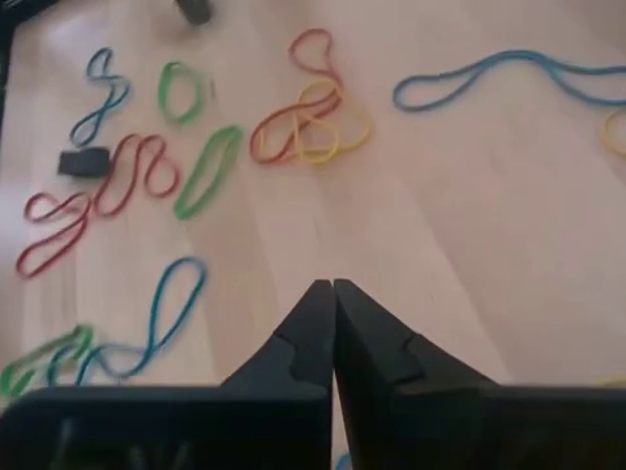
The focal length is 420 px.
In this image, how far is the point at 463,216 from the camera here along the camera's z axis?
0.763 feet

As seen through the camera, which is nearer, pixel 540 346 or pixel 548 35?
pixel 540 346

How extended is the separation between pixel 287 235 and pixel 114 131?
206 millimetres

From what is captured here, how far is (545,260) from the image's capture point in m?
0.211

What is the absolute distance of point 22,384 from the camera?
0.879 feet

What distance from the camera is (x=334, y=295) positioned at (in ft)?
0.307

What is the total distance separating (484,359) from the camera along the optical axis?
199 millimetres

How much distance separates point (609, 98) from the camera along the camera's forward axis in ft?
0.780

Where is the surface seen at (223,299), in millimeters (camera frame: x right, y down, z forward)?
(-54, 39, 253)

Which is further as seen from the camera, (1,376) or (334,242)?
(1,376)

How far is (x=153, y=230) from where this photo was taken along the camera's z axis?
0.294 metres

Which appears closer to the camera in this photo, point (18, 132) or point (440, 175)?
point (440, 175)

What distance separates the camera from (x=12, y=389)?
268 mm

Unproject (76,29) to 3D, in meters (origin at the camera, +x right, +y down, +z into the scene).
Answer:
(-0.266, -0.231, 0.458)

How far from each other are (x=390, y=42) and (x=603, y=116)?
14.4cm

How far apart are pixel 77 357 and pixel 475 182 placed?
0.872 ft

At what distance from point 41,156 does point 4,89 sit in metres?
0.152

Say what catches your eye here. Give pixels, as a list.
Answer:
- blue band (521,55)
